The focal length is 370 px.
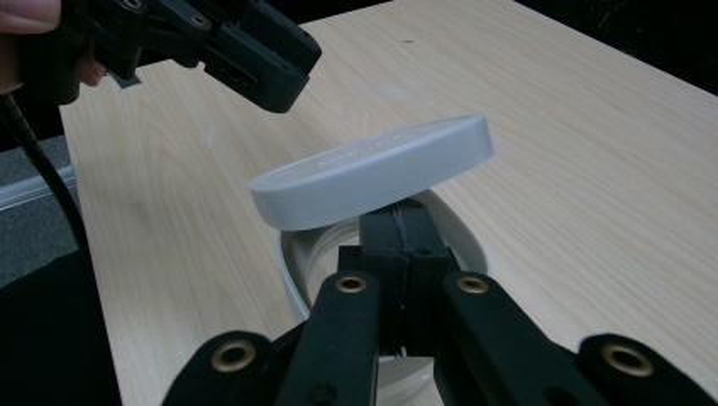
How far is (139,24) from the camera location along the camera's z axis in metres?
0.13

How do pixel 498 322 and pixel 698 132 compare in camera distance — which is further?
pixel 698 132

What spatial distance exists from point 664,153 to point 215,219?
396 millimetres

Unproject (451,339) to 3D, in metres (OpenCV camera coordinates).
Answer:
(0.018, 0.026, 0.070)

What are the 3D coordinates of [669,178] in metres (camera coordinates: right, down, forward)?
(0.268, -0.021, 0.314)

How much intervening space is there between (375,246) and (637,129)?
39.2 centimetres

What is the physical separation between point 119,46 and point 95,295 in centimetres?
26.1

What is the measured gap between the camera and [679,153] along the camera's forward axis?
335 millimetres

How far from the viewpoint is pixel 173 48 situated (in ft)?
0.47

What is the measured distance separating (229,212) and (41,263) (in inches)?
38.20

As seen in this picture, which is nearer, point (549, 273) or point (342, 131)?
point (549, 273)

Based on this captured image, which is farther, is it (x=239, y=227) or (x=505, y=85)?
(x=505, y=85)

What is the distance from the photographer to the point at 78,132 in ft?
1.10

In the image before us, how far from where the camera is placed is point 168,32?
139 millimetres

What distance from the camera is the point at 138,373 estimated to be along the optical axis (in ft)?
0.68

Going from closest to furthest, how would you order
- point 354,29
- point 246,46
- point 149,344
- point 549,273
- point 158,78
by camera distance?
point 246,46, point 149,344, point 549,273, point 158,78, point 354,29

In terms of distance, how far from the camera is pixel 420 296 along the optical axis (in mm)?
78

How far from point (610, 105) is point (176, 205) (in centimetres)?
42.6

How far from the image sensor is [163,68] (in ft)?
1.34

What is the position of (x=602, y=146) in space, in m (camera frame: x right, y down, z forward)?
(0.226, -0.052, 0.338)

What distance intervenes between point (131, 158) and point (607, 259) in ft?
1.27

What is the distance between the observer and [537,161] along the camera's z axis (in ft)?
1.06

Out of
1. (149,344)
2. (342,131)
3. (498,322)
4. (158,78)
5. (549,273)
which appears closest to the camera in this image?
(498,322)
